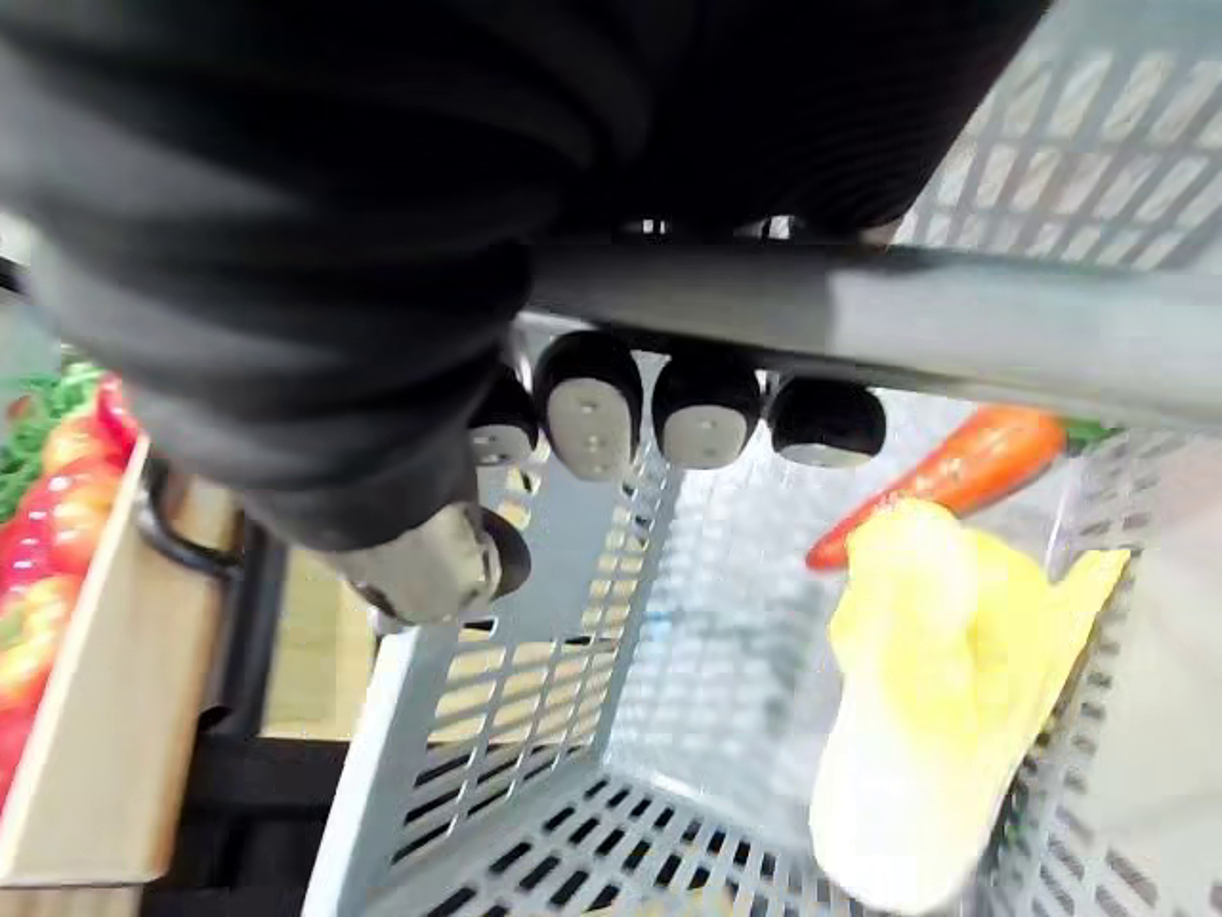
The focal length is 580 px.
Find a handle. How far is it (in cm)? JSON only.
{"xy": [957, 329], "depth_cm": 6.9}
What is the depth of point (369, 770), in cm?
17.9
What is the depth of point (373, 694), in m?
0.18
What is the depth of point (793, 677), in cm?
30.9
